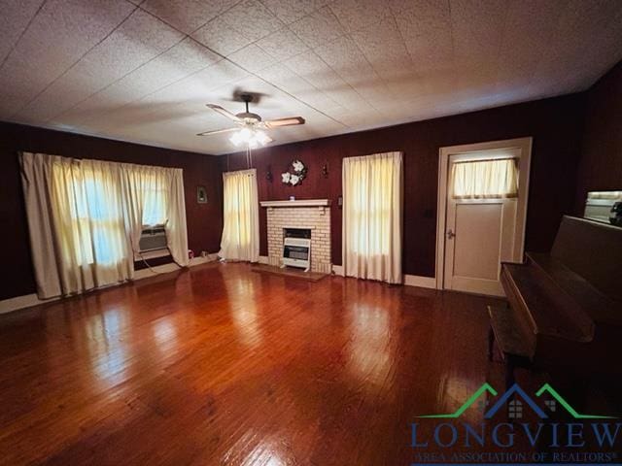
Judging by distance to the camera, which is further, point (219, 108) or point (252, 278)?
point (252, 278)

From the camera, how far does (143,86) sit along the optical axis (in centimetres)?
248

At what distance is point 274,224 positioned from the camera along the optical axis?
5566 millimetres

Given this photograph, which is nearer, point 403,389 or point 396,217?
point 403,389

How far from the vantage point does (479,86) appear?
267cm

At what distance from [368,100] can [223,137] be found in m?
2.67

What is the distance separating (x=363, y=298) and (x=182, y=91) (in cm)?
338

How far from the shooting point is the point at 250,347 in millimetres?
2455

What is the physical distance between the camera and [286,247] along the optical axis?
544 centimetres

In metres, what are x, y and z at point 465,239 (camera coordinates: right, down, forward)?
(2.27, 0.09, 3.70)

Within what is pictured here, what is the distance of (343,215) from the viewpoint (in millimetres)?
4625

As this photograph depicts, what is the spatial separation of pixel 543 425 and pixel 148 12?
3.26 m

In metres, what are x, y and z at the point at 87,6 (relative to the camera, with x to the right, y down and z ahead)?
(-1.30, -1.32, 1.46)

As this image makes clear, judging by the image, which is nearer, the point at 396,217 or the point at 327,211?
the point at 396,217

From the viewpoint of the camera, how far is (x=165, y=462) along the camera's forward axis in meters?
1.37

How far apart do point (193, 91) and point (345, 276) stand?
3.62 m

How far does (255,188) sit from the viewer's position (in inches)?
226

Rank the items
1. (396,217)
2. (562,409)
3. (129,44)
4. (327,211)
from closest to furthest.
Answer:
(562,409) → (129,44) → (396,217) → (327,211)

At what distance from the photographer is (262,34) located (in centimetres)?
175

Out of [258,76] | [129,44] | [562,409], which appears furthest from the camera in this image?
[258,76]

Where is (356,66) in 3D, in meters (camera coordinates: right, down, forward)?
(0.40, -1.48, 2.22)

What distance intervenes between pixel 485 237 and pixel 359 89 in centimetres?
267

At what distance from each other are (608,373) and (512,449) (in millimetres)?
735
